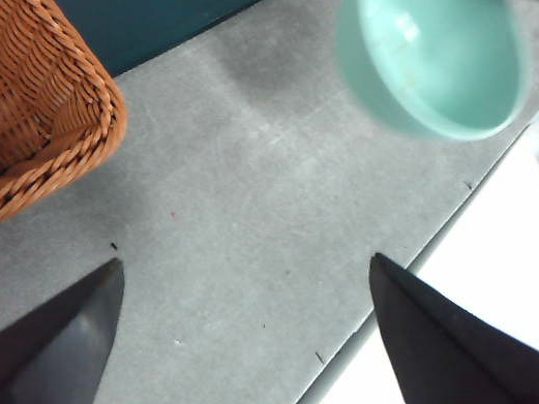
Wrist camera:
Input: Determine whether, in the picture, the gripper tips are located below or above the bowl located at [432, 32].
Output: below
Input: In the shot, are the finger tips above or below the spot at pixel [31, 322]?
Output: above
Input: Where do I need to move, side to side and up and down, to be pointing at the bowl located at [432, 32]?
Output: right by 0.114 m; up by 0.040 m
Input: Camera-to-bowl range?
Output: approx. 0.296 m
